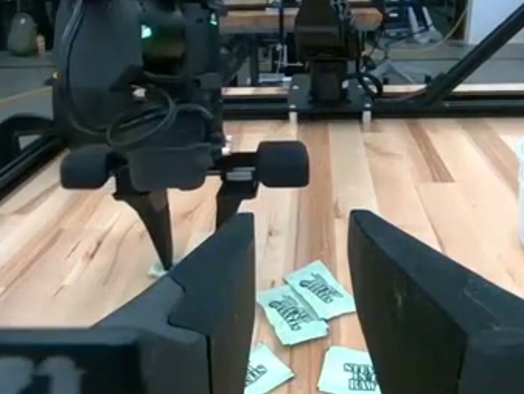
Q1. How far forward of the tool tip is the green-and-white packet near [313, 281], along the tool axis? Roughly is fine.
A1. About 23 cm.

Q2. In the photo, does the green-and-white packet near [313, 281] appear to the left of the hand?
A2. no

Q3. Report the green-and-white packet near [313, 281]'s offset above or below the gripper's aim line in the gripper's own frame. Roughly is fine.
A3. You'd move 17 cm down.

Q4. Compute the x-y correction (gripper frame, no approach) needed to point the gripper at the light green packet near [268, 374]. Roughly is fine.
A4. Go 1 cm left and 18 cm down.

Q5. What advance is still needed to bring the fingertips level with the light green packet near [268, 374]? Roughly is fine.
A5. 14 cm more.

